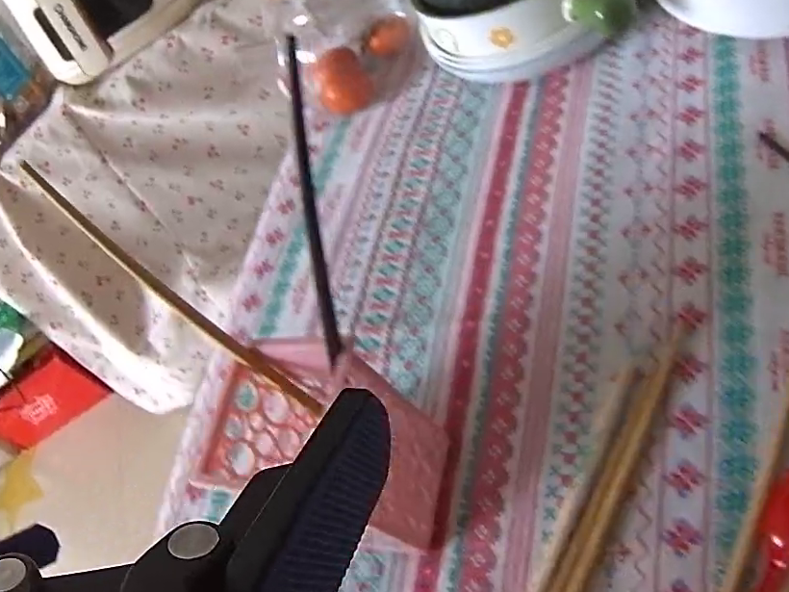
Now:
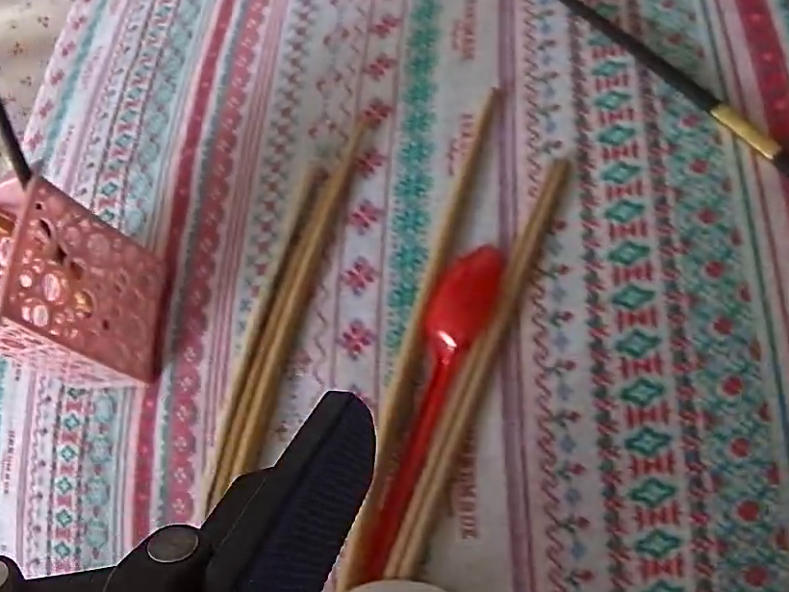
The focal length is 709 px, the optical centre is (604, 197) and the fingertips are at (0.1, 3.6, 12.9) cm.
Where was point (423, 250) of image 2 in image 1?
[752, 460]
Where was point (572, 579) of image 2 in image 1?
out of view
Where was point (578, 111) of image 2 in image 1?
out of view
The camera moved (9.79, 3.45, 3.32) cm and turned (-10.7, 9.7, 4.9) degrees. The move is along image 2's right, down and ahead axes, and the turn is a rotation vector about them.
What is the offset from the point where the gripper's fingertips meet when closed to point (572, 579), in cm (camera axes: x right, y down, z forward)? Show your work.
Match in image 1: out of view, so can't triangulate
Estimated depth ~ 21.6 cm
Right of the camera ~ -1.1 cm
Down from the camera ~ 13.0 cm
Offset = (right, down, depth) - fingertips = (-1.1, 13.0, 21.6) - (0.1, 3.6, 12.9) = (-1.2, 9.4, 8.7) cm
Between the fingers? no
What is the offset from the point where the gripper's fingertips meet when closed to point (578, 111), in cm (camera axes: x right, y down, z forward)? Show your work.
Match in image 1: out of view, so can't triangulate
Estimated depth ~ 30.7 cm
Right of the camera = (x - centre x) * depth / focal length = (578 - 604) * 30.7 / 709 = -1.1 cm
Down from the camera = (y - centre y) * depth / focal length = (111 - 197) * 30.7 / 709 = -3.7 cm
Offset = (right, down, depth) - fingertips = (-1.1, -3.7, 30.7) - (0.1, 3.6, 12.9) = (-1.2, -7.3, 17.8) cm
Between the fingers? no
